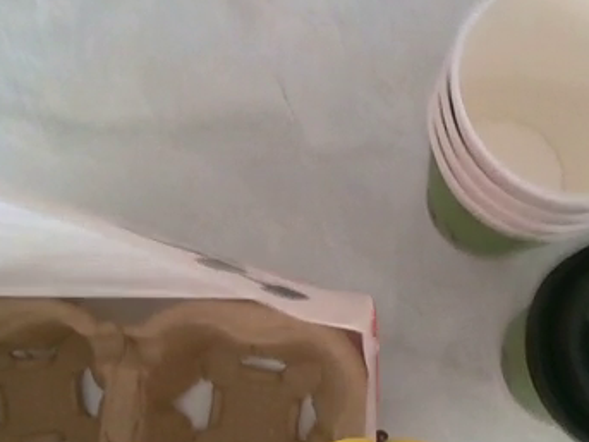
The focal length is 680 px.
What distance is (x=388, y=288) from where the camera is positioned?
36.7 cm

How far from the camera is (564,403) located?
0.240 meters

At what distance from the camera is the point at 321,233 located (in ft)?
1.238

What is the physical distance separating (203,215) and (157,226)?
0.026 metres

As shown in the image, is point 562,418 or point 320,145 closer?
point 562,418

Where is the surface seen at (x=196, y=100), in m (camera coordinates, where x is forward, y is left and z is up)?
(0.402, 0.056, 0.070)

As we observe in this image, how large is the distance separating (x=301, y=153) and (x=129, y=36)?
0.416 ft

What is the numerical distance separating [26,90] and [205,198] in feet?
0.410

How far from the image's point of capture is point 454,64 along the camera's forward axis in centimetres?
22.9

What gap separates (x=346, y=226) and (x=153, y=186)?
110mm

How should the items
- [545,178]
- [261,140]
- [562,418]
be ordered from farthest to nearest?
[261,140] → [545,178] → [562,418]

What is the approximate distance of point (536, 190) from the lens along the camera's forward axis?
0.216m

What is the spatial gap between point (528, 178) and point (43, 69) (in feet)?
0.931

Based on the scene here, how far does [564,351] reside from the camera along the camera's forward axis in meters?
0.237

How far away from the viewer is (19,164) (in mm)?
398

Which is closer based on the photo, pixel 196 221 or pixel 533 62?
pixel 533 62

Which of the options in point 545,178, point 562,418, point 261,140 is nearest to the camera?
point 562,418

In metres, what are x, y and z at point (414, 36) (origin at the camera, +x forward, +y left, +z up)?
(0.406, -0.073, 0.112)

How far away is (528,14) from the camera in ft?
0.810

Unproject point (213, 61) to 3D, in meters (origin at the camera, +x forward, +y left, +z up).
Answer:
(0.408, 0.047, 0.095)

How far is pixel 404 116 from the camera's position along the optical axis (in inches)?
15.46

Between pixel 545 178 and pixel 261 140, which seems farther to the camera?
pixel 261 140

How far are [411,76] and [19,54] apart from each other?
0.232 meters
